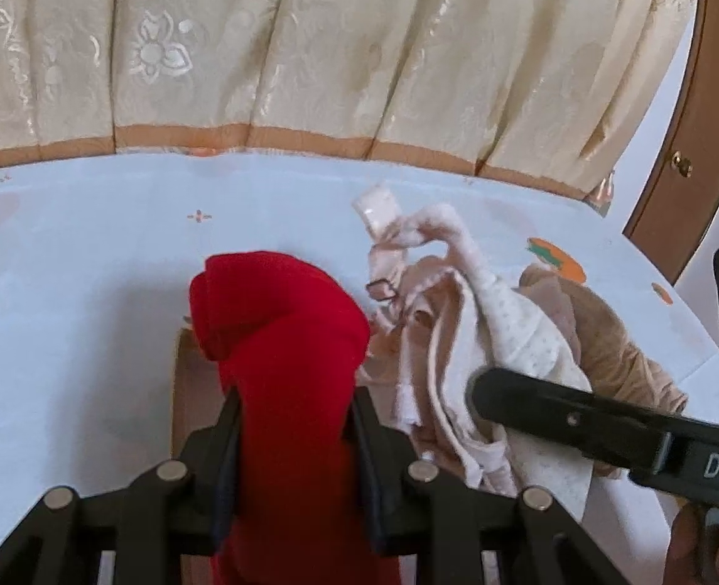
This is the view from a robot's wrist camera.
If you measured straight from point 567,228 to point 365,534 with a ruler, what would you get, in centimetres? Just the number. 56.3
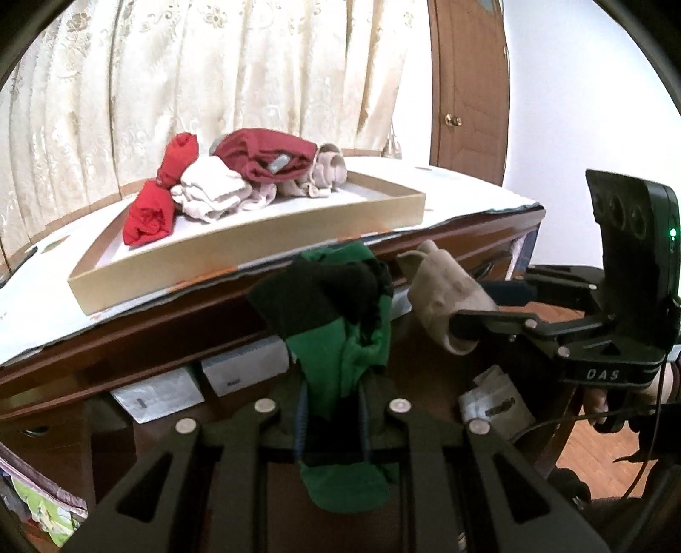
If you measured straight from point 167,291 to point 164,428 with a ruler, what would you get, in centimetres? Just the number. 17.7
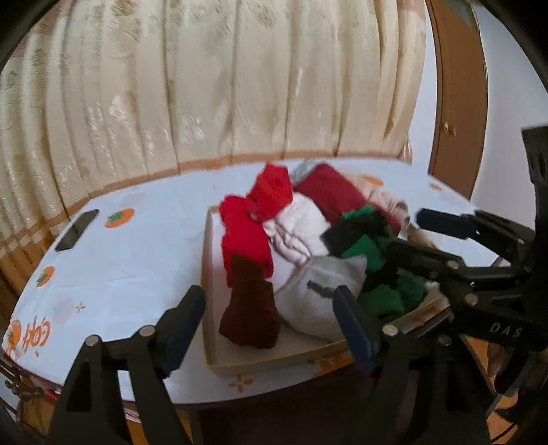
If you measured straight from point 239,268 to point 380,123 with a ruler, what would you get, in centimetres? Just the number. 72.1
